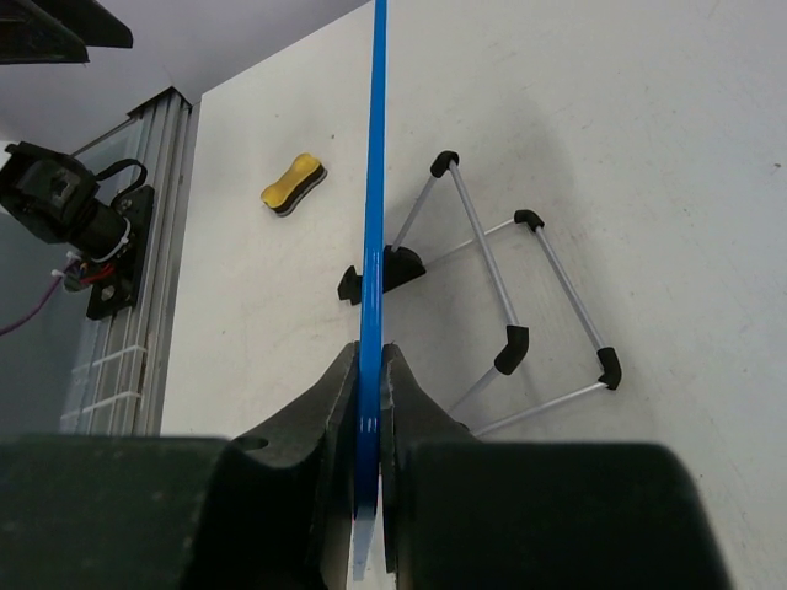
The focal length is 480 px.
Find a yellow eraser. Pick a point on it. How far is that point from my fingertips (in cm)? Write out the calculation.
Where the fingertips would meet: at (373, 355), depth ≈ 14.9 cm
Yellow eraser: at (308, 171), depth ≈ 50.7 cm
Forward = object depth - fingertip depth = 50.7 - 14.9 = 35.8 cm
Right of the fingertips ≈ -8.4 cm
Down from the fingertips ≈ -15.4 cm
Total distance = √(forward² + right² + down²) = √(35.8² + (-8.4)² + (-15.4)²) = 39.9 cm
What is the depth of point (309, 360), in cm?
40.8
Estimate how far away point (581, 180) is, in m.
0.386
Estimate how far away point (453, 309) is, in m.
0.376
